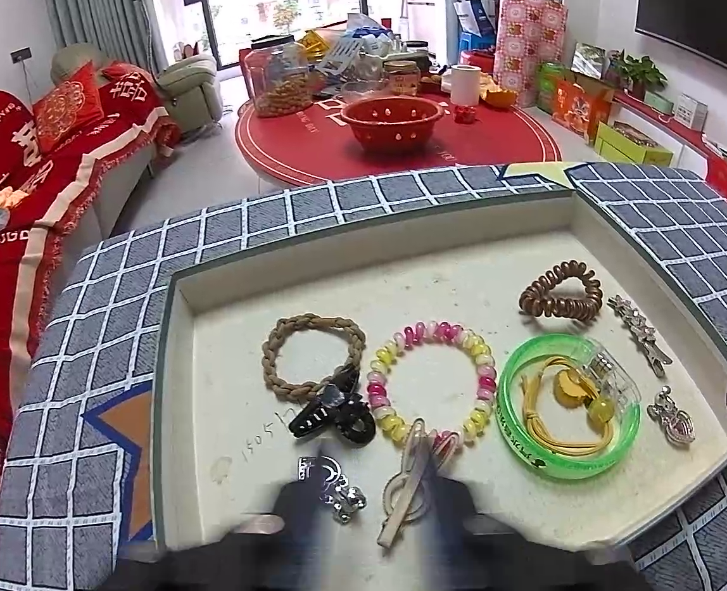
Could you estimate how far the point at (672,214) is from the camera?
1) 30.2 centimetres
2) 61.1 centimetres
1) 30.2 centimetres

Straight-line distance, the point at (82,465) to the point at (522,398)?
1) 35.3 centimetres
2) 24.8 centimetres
2) 24.8 centimetres

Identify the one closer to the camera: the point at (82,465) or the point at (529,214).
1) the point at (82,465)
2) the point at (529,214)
1) the point at (82,465)

